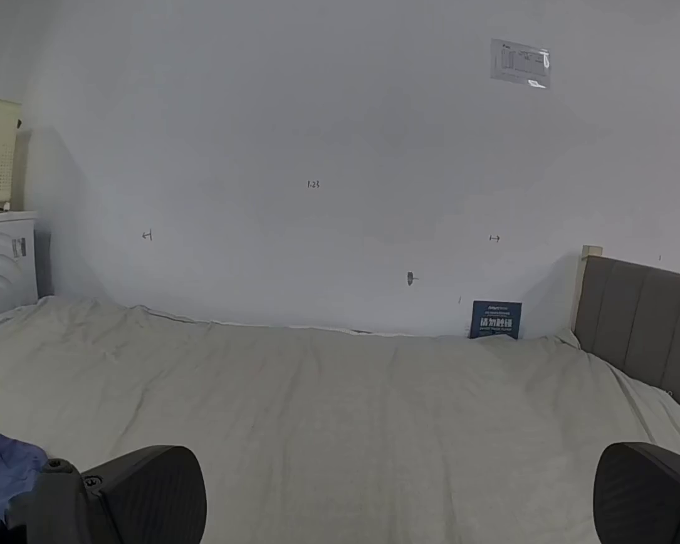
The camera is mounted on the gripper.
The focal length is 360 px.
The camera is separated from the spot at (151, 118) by 47 inches.
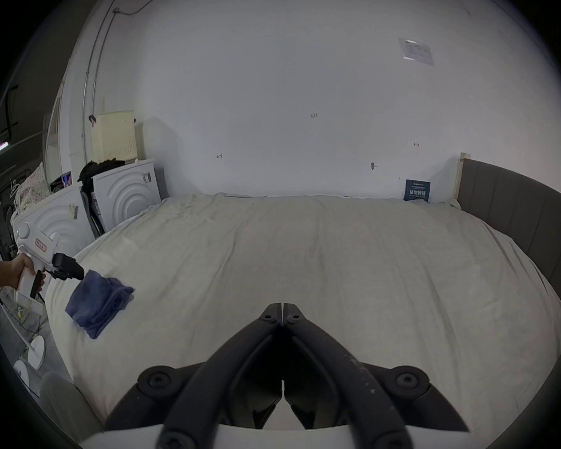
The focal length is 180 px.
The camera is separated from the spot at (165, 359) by 8 inches.
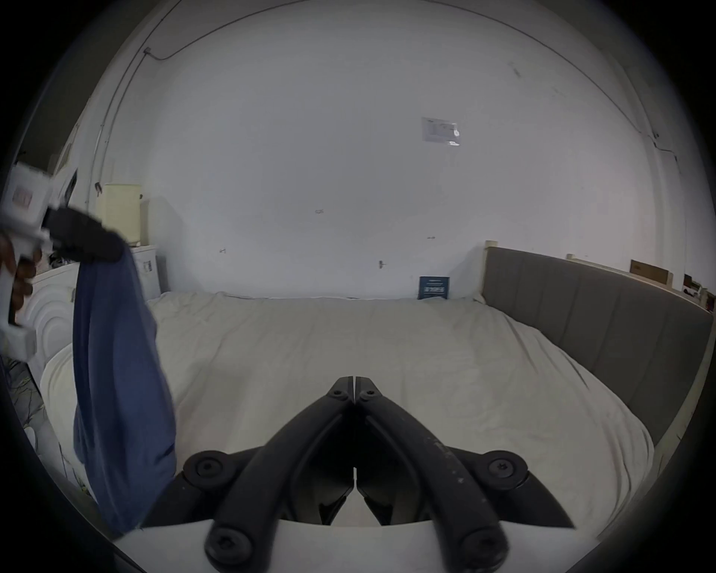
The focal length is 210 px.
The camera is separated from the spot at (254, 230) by 44 inches.
